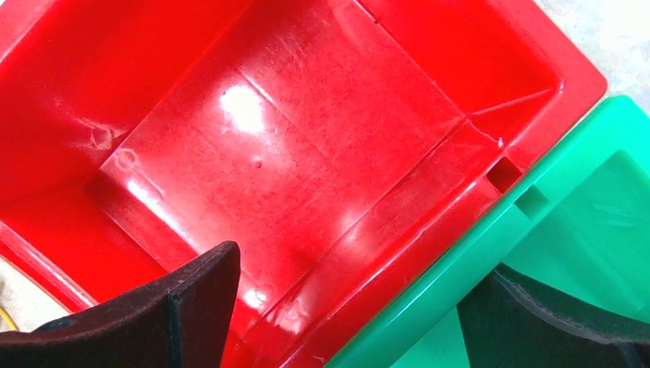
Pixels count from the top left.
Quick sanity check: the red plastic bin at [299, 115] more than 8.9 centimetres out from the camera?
Yep
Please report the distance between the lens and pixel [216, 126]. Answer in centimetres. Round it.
18 centimetres
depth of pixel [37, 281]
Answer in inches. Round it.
6 inches
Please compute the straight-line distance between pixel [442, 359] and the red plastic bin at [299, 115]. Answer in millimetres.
130 millimetres
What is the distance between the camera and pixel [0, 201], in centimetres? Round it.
15 centimetres
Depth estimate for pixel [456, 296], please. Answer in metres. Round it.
0.10 metres
